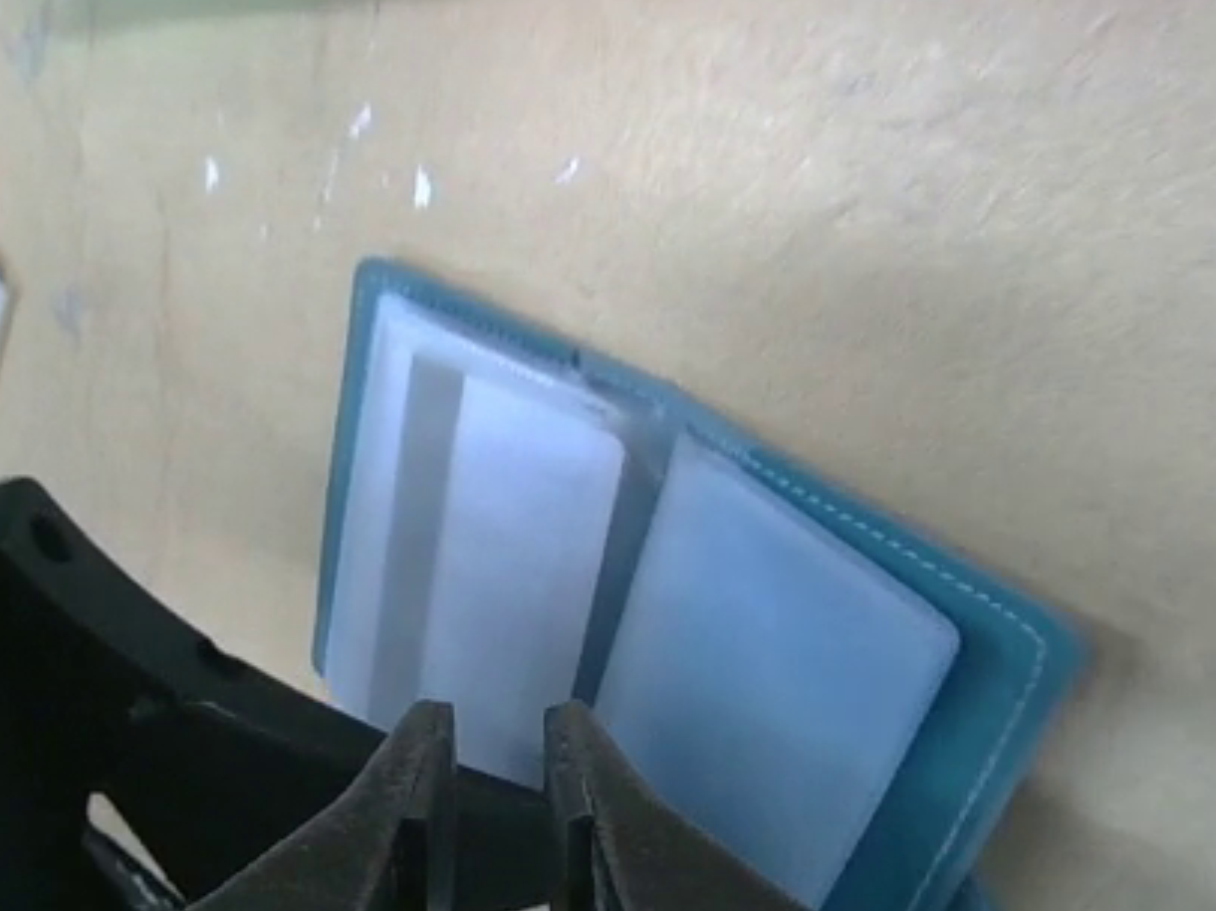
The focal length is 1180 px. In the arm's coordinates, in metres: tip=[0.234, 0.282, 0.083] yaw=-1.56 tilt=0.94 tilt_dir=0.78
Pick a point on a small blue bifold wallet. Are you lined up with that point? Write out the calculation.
Small blue bifold wallet: at (551, 536)
Where the gripper would land if lowered straight down: (741, 628)
Gap right in the picture ≈ -0.041 m
Gap up in the picture ≈ 0.009 m
Picture right, in the arm's axes = (cos(yaw), sin(yaw)) = (cos(-1.56), sin(-1.56)) = (0.011, -1.000)
Picture up, in the arm's axes = (-sin(yaw), cos(yaw)) = (1.000, 0.011)
Move = gap right × picture right + gap up × picture up = -0.041 × (0.011, -1.000) + 0.009 × (1.000, 0.011) = (0.009, 0.041) m
Target = tip + move = (0.234, 0.282) + (0.009, 0.041) = (0.243, 0.323) m
Distance to move = √(0.009² + 0.041²) = 0.042 m
Lined up (within 0.02 m)? 0.042 ≥ 0.02, so no
